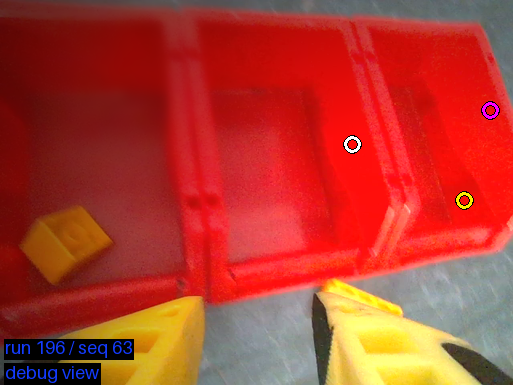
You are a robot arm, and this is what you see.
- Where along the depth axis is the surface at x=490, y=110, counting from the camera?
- That's 24.3 cm.
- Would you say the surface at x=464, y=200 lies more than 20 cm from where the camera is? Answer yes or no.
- yes
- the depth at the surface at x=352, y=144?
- It's 22.0 cm away.
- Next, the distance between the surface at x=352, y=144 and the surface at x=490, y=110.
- 12.2 cm or so.
